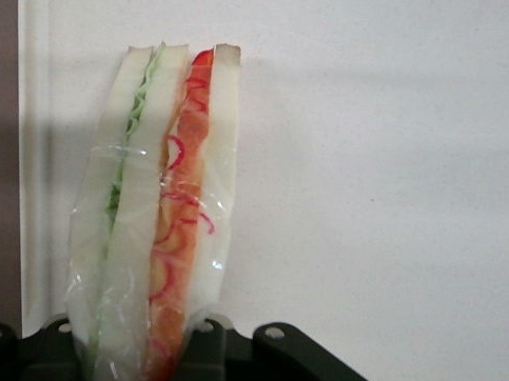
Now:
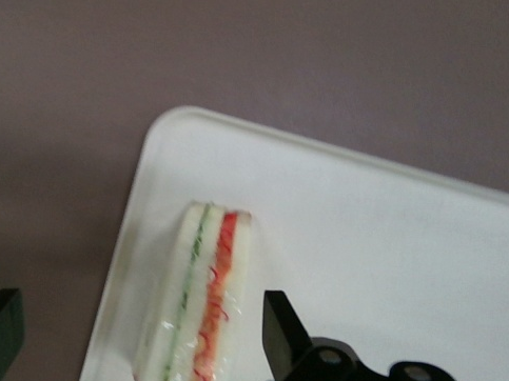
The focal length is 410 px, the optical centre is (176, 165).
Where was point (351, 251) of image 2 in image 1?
[395, 72]
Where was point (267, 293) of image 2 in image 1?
on the gripper
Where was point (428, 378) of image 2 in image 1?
on the gripper
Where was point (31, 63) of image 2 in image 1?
out of view
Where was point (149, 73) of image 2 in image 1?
out of view
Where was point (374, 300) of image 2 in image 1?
[442, 143]
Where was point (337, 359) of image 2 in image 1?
on the gripper
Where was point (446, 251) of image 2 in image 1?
out of view
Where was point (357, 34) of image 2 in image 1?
out of view
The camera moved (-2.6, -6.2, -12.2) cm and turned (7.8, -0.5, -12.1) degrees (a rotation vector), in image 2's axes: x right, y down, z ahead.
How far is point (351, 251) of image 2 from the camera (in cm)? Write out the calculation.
In image 1: (395, 72)
Lens distortion: small
With the camera's turn undone = (395, 72) rotated by (-7.8, 0.5, 12.1) degrees = (405, 176)
Parallax in y = 176 − 251 = -75 px
Pixels from centre = 176 − 165 = 11 px
Depth = (focal length × move down − pixels from centre × move ahead) ÷ parallax = (410 × (-6.2) − 11 × (-12.2)) ÷ (-75) = (-2542 − (-134.2)) ÷ (-75) = -2407.8 ÷ (-75) = 32.1 cm
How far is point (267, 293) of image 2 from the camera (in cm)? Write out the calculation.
In image 1: it moves with the camera, so can't triangulate
Estimated depth ≈ 14.1 cm
